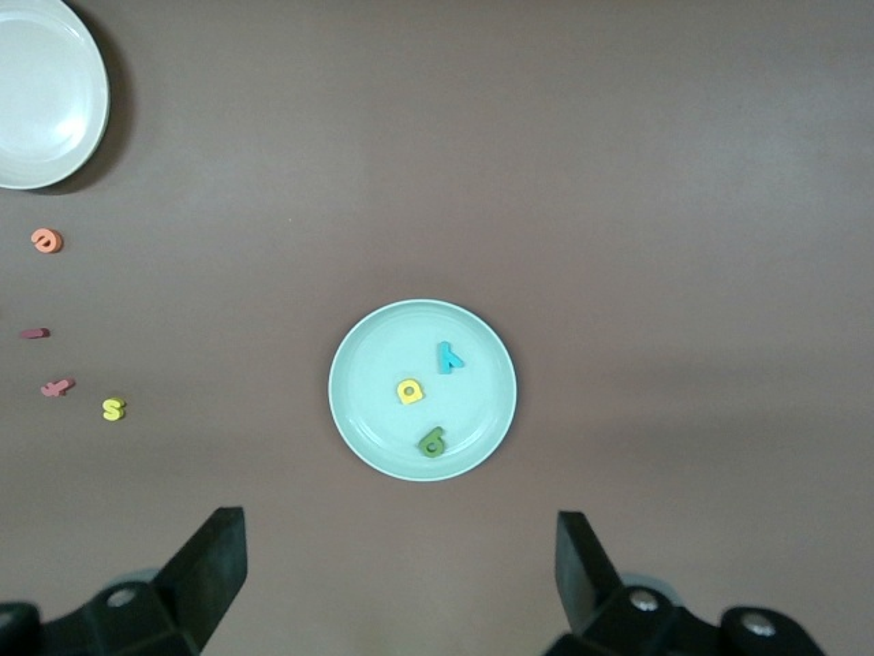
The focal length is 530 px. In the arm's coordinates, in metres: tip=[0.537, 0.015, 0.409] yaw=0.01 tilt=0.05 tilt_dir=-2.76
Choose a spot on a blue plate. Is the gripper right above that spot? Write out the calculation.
Blue plate: pixel (434, 345)
Going straight down, the gripper lands at: (443, 335)
Offset right in the image: about -0.010 m
Offset up in the image: about -0.010 m
Image right, in the arm's axes = (cos(yaw), sin(yaw)) = (cos(0.01), sin(0.01)) = (1.000, 0.010)
Image up, in the arm's axes = (-sin(yaw), cos(yaw)) = (-0.010, 1.000)
Move = offset right * image right + offset up * image up = -0.010 * (1.000, 0.010) + (-0.010) * (-0.010, 1.000) = (-0.010, -0.010) m
New position = tip + move = (0.537, 0.015) + (-0.010, -0.010) = (0.527, 0.005) m
Distance to move = sqrt((-0.010)^2 + (-0.010)^2) = 0.014 m
Lined up (within 0.02 m)? 0.014 < 0.02, so yes
